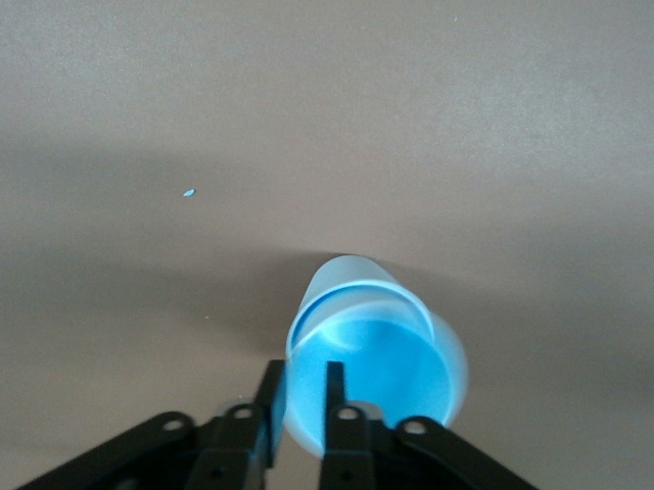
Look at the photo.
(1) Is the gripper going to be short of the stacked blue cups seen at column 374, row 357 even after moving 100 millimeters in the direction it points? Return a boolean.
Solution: False
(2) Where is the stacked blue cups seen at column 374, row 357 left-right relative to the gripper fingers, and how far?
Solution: Right by 0.035 meters
